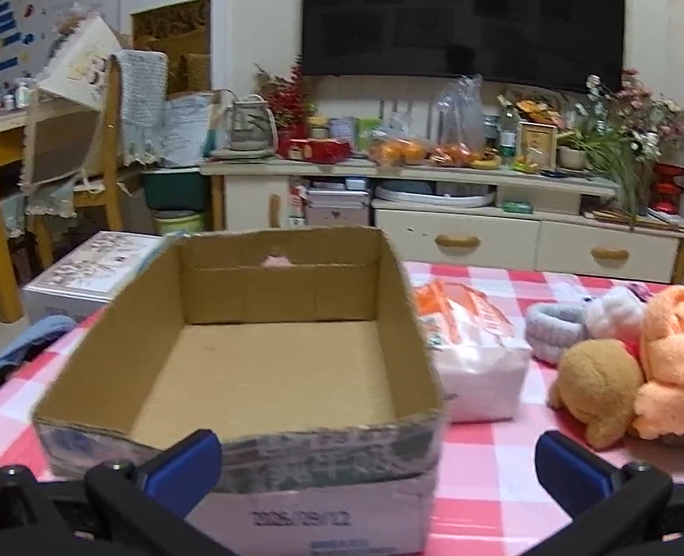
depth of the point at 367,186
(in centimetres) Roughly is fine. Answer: 155
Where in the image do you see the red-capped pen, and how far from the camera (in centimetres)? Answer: Not in this picture
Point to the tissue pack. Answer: 474,358
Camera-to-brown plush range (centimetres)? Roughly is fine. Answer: 31
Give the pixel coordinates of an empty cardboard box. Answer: 278,358
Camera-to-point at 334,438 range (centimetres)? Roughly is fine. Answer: 20
